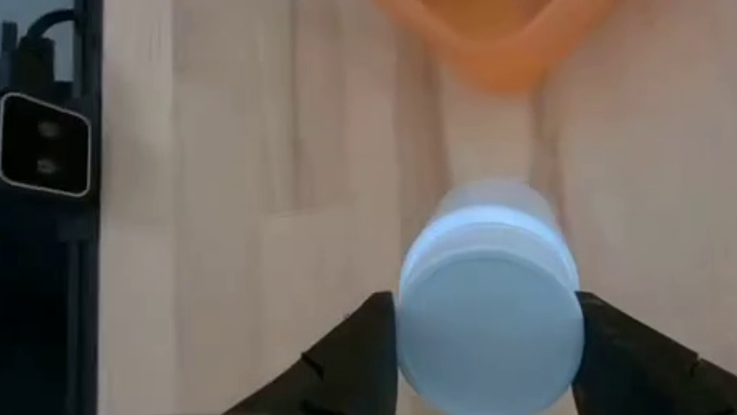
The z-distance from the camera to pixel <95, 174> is 10.9 inches.
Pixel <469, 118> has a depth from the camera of 8.8 inches.
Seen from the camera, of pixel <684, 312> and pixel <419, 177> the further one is pixel <419, 177>.
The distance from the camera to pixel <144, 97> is 11.0 inches.
